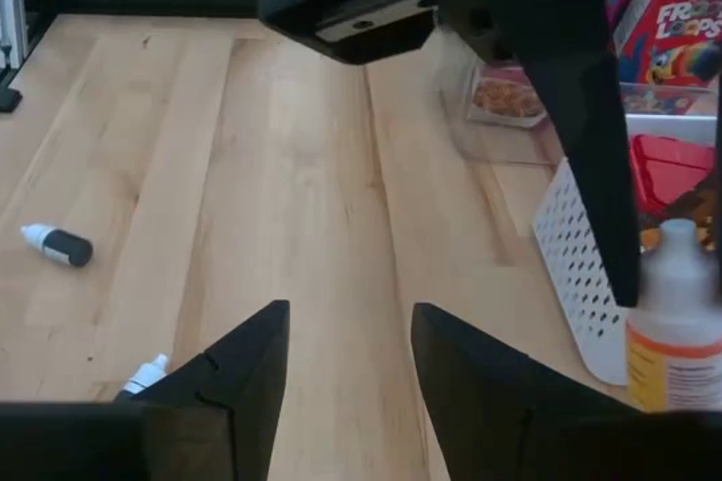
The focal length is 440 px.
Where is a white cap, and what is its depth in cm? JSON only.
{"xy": [677, 267], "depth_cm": 8.9}
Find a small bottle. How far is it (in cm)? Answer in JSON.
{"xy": [679, 319], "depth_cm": 9.2}
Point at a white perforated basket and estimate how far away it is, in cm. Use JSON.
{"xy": [594, 313], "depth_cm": 24.2}
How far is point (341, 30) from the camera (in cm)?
13.3
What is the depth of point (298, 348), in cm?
25.6
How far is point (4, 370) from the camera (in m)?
0.239
